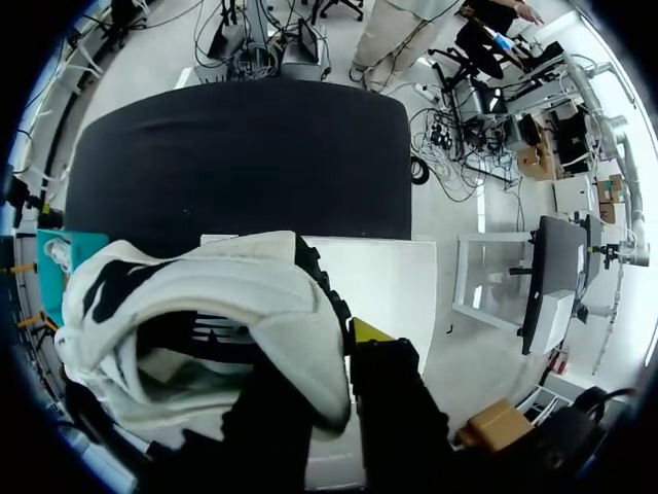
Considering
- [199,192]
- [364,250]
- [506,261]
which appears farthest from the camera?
[506,261]

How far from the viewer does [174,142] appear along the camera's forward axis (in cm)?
37.5

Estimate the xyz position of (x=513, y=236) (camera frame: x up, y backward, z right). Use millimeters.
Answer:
(19, -904, 979)

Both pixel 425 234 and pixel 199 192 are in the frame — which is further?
pixel 425 234

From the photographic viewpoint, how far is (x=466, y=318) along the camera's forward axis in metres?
1.440

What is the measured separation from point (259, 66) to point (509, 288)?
2.643 meters

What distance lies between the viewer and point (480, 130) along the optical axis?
127.1 centimetres

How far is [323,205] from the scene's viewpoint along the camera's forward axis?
0.447 m

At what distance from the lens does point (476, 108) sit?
3.603 feet

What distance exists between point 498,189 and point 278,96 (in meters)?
1.909

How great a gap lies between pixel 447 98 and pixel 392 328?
1894 mm

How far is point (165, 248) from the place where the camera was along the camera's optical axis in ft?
1.240

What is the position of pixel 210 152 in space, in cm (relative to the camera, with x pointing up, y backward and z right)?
(19.4, -39.7, -28.3)

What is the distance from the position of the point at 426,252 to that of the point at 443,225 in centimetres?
120.5

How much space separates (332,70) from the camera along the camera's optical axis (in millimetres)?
1196

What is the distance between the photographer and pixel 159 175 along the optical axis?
37.1 cm

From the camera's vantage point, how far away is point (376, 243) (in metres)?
0.320

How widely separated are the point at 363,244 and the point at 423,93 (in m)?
1.665

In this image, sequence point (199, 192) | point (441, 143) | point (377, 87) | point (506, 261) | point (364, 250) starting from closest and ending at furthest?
point (364, 250) → point (199, 192) → point (377, 87) → point (441, 143) → point (506, 261)

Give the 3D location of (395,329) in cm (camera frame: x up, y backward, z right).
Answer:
(-14.9, -32.6, 9.7)

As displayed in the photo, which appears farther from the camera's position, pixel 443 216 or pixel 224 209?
pixel 443 216

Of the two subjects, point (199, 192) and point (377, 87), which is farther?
point (377, 87)

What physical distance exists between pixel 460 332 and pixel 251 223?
5.714 feet
